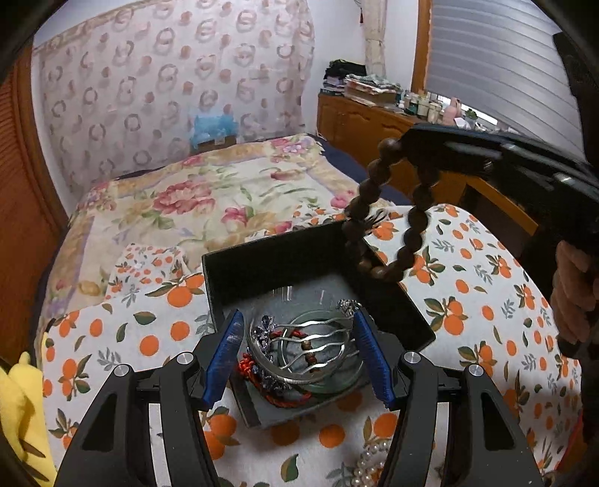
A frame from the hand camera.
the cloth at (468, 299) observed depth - 212 mm
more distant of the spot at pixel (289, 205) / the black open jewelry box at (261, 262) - the spot at pixel (289, 205)
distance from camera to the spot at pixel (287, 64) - 1428 mm
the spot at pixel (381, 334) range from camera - 93 mm
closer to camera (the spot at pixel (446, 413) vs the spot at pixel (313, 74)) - the spot at pixel (446, 413)
